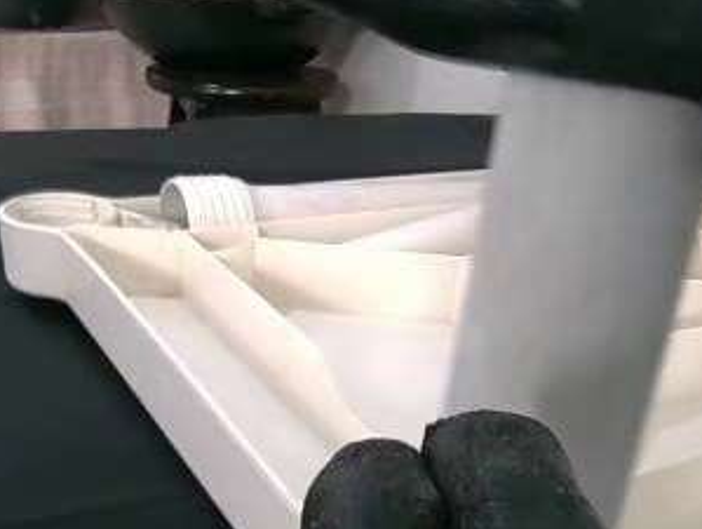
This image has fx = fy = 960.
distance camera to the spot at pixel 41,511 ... 0.298m
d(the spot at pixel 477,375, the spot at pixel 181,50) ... 1.042m
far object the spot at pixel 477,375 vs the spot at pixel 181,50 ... the spot at pixel 181,50
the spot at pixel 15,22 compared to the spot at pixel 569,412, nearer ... the spot at pixel 569,412
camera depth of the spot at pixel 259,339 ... 0.331m
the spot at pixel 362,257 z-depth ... 0.388m
